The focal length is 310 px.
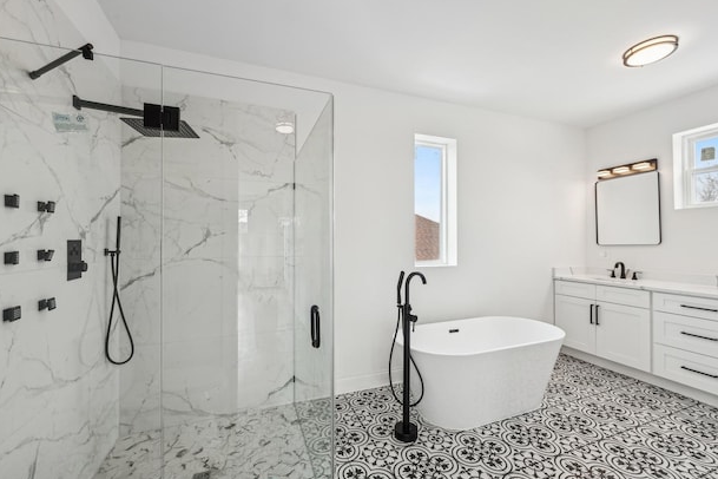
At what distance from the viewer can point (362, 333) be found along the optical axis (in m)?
2.70

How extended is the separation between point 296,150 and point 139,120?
80 cm

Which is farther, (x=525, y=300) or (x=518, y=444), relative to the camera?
(x=525, y=300)

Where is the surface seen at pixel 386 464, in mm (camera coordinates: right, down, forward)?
(152, 1261, 1775)

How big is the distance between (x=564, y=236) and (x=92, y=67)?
4.31 m

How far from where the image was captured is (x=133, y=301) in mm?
1662

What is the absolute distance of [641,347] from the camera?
275 centimetres

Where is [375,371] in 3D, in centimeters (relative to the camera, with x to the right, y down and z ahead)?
(14, 115, 275)

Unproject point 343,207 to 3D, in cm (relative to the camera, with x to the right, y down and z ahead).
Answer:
(-13, -28, 266)

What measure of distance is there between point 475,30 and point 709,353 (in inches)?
115

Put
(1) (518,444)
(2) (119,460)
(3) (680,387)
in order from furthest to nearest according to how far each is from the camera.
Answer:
(3) (680,387), (1) (518,444), (2) (119,460)

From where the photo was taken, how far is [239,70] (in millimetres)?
2381

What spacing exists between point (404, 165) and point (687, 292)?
96.7 inches

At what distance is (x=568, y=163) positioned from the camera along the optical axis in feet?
12.0

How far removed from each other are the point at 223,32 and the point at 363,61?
3.20 feet

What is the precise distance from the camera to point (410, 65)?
2.41m

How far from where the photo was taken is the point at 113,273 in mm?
1617

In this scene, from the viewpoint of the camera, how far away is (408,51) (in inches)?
87.5

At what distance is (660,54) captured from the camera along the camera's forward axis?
2.12m

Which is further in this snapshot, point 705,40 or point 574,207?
point 574,207

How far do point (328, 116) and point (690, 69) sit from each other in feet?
9.62

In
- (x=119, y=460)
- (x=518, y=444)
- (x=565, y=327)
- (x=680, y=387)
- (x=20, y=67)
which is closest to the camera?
(x=20, y=67)

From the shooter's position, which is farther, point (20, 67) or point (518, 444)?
point (518, 444)
